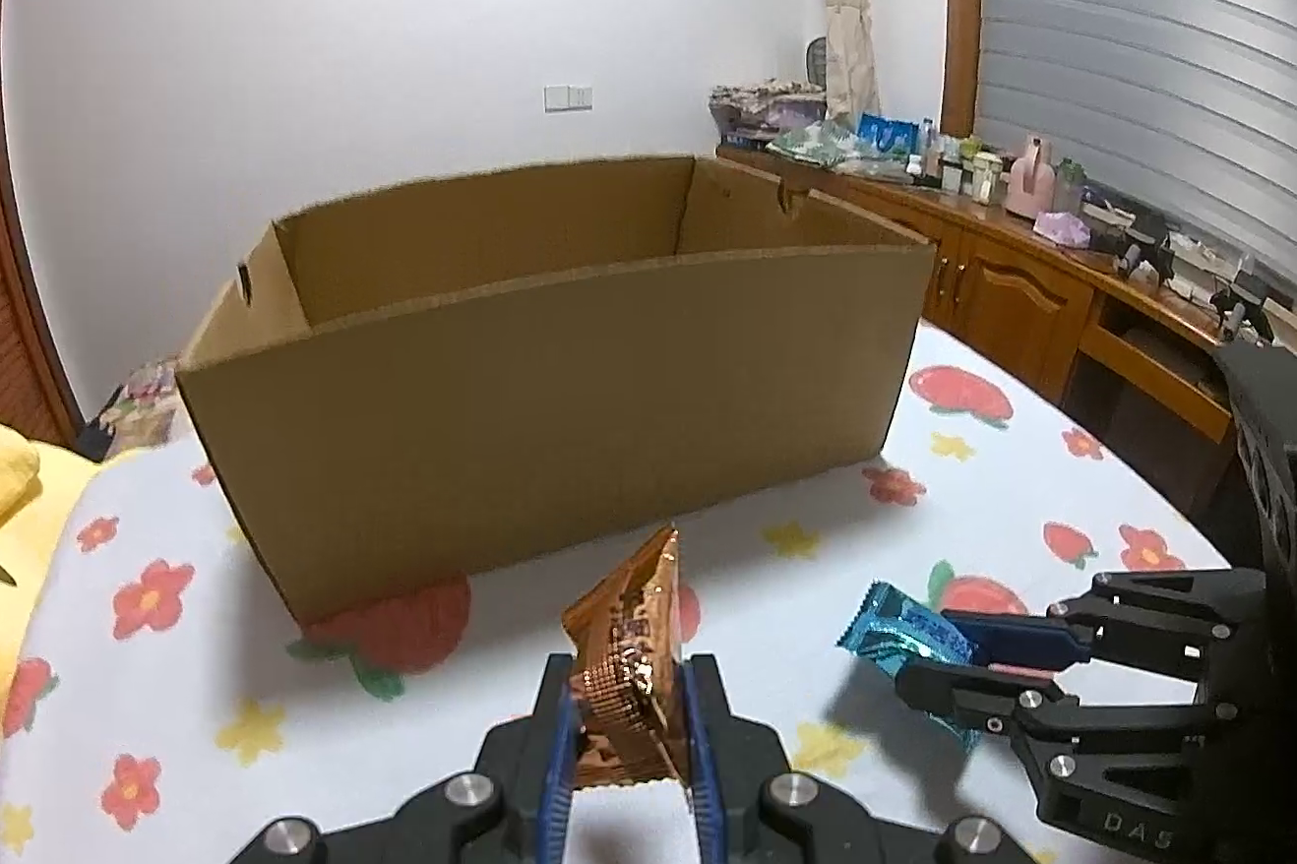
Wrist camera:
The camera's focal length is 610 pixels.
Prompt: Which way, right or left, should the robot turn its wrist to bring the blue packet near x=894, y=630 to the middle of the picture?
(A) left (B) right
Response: B

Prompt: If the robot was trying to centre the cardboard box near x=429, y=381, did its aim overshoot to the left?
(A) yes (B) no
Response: B

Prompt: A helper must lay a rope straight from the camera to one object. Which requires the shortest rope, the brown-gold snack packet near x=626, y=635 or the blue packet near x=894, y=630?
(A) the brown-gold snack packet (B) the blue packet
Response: A

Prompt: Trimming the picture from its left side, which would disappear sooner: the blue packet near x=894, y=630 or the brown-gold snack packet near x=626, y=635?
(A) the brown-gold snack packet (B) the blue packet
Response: A

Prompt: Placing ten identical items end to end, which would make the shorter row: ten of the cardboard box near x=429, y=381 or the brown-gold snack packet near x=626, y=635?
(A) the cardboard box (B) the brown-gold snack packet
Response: B

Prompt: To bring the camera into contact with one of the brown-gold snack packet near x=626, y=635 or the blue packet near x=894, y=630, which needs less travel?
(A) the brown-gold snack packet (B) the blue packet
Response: A

